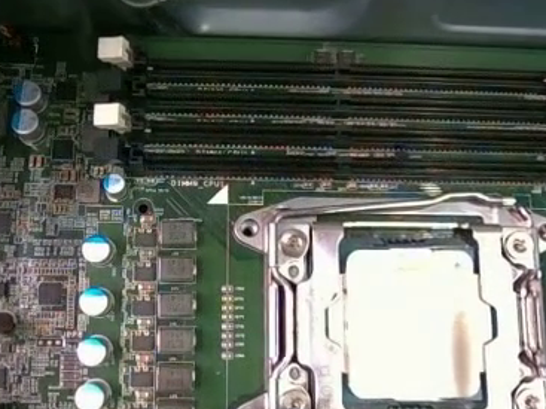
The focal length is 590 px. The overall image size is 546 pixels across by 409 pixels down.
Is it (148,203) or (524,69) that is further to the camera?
(524,69)

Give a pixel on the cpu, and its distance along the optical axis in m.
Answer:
(406, 311), 0.174 m

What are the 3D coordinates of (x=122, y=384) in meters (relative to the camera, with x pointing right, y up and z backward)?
(-0.044, -0.053, -0.168)

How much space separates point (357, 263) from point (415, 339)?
28 millimetres

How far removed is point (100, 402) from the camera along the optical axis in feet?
0.52

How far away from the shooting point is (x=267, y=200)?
7.24 inches

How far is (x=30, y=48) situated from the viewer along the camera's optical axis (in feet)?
0.61

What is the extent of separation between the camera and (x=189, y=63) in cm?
18.6

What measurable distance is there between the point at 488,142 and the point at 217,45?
0.09 meters

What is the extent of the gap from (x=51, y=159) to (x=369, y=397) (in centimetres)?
11.9

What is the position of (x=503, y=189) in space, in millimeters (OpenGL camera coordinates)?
(74, 5, -194)

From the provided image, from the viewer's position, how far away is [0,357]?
0.17 metres

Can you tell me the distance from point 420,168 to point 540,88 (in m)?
0.05

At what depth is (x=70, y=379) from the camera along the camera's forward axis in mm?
166

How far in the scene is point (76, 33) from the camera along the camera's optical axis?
188 mm

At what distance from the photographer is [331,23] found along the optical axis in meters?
0.19

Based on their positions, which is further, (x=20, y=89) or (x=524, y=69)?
(x=524, y=69)

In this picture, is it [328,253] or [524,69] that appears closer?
[328,253]
